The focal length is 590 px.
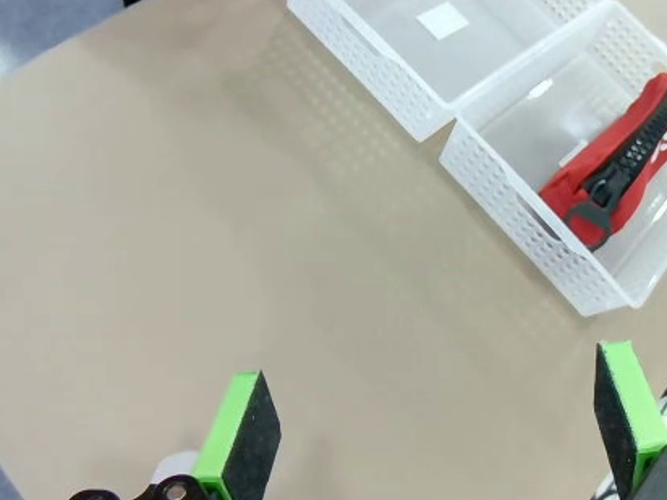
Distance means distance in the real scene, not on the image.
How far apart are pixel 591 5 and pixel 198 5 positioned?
1.392 ft

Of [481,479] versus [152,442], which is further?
[481,479]

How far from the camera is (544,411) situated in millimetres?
445

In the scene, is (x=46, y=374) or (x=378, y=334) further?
(x=378, y=334)

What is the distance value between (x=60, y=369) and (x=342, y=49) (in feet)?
1.168

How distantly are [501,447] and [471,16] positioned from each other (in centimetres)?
43.5

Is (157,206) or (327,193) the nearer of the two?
(157,206)

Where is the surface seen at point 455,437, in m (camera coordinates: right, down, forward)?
(0.090, 0.144, 0.425)

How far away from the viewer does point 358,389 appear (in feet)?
1.396

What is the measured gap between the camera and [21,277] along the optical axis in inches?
15.85

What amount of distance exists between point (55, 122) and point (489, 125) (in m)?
0.393

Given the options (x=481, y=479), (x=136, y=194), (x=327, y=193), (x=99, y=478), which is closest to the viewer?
(x=99, y=478)

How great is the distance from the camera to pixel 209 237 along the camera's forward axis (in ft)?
1.459

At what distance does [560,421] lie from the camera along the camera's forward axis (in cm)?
44.4

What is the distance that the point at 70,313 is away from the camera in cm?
40.3

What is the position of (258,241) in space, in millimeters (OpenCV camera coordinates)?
(-58, -6, 451)

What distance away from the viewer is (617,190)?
0.428 metres

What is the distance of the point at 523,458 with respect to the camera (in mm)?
428

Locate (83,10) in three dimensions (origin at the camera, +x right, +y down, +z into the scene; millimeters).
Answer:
(-772, -704, 1565)

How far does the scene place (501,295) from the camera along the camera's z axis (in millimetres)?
475

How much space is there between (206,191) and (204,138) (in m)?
0.049

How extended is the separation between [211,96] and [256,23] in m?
0.095

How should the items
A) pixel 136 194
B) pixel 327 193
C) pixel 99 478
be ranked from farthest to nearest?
pixel 327 193
pixel 136 194
pixel 99 478
